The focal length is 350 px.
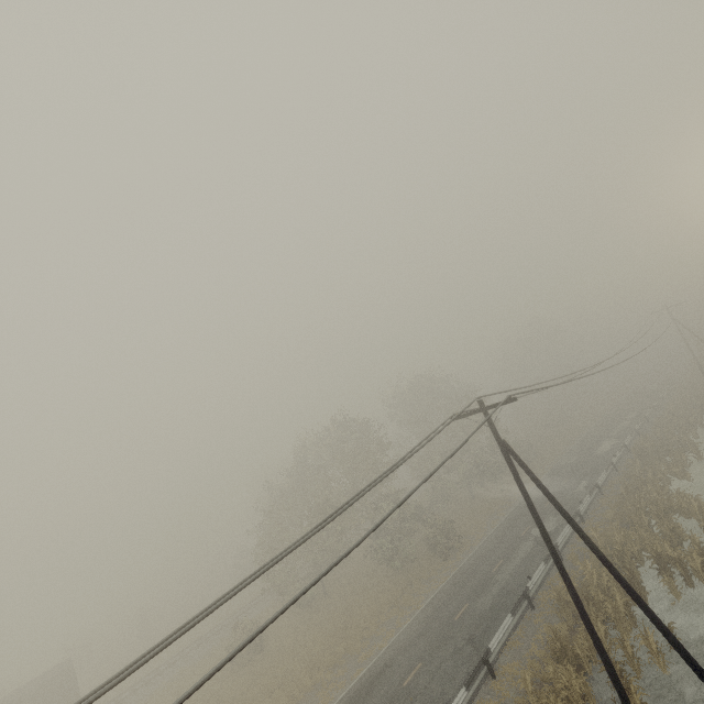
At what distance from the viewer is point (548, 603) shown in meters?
20.0

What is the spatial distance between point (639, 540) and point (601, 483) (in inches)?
480

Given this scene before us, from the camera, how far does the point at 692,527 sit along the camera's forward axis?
2191 centimetres

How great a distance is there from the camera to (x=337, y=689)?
805 inches

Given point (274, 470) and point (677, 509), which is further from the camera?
point (274, 470)

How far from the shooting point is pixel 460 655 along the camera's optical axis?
1866 centimetres

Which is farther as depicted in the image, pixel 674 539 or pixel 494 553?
pixel 494 553

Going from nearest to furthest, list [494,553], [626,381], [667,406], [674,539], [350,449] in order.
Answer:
1. [674,539]
2. [494,553]
3. [350,449]
4. [667,406]
5. [626,381]

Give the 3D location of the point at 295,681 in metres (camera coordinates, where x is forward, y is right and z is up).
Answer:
(23.03, -3.71, -21.56)

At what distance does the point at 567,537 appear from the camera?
2559cm

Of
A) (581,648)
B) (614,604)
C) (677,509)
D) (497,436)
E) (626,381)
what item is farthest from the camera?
(626,381)

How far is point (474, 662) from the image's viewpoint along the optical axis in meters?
17.8

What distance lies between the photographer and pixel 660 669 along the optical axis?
46.4 feet

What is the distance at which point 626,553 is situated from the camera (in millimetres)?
19719

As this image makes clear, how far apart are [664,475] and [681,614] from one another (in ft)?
48.4

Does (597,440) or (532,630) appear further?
(597,440)
